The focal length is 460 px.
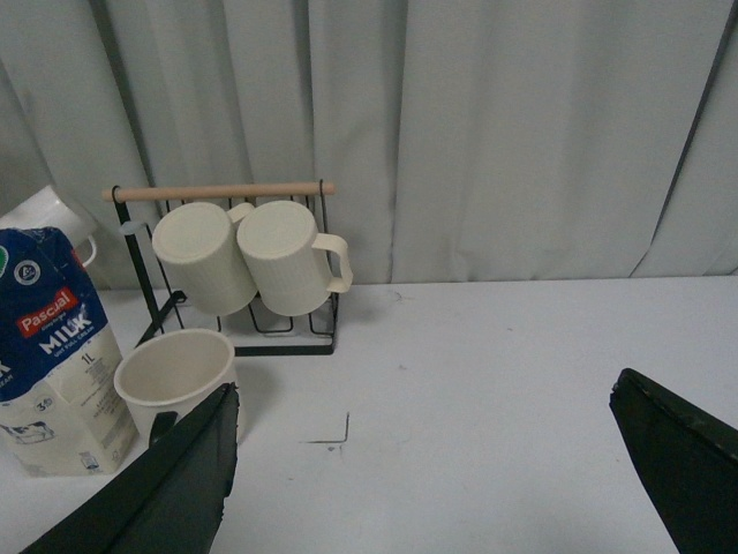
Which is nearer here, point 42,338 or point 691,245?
point 42,338

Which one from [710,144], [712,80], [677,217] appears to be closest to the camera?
[712,80]

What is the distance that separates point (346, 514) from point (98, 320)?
246 millimetres

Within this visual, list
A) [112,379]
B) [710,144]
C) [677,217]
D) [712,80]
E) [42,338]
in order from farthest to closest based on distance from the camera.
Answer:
[677,217], [710,144], [712,80], [112,379], [42,338]

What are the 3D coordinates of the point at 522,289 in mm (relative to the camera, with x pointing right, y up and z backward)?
(210, -9, -628)

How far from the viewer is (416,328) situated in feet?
1.822

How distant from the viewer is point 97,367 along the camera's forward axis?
0.363 m

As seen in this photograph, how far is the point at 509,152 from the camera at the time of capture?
528mm

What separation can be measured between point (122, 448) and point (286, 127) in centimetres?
35.2

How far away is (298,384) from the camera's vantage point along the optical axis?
47.6 centimetres

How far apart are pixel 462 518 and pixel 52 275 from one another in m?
0.347

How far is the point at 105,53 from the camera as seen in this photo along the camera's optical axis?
47.0 cm

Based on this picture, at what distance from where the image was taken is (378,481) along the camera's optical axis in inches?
14.77

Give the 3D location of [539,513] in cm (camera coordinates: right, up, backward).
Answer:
(13.0, -17.7, -35.0)

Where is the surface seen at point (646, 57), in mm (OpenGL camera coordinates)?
(285, 232, -467)

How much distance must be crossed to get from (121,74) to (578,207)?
21.64 inches

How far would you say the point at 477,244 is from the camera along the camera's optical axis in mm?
603

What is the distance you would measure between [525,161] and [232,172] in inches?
13.44

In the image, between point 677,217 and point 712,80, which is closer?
point 712,80

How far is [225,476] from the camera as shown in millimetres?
91

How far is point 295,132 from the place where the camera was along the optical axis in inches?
19.66

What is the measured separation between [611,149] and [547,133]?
3.14 inches
